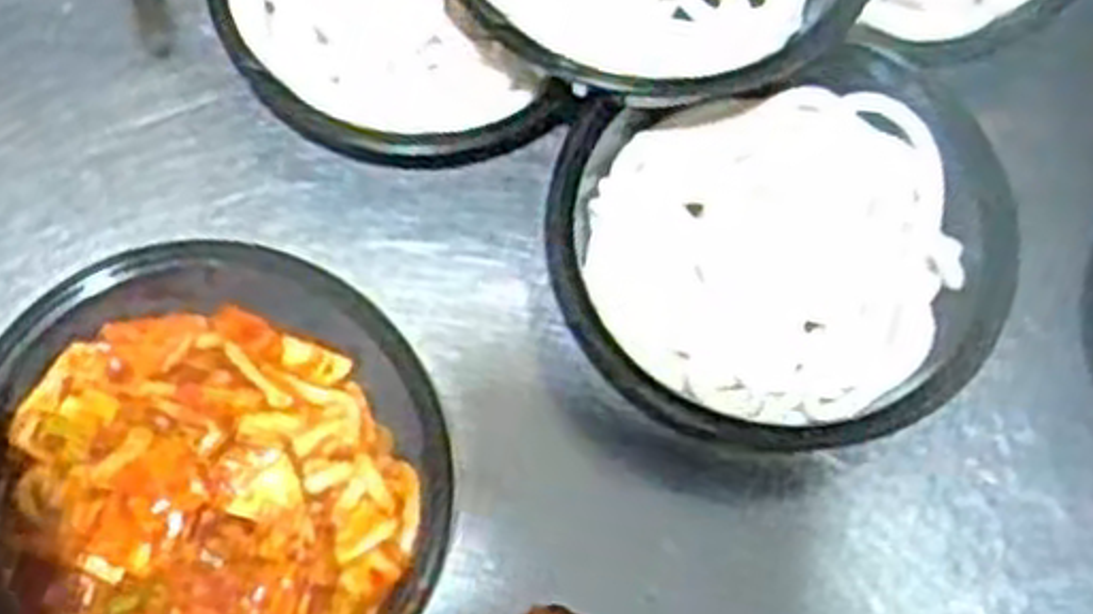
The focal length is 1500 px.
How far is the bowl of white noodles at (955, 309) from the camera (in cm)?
59.0
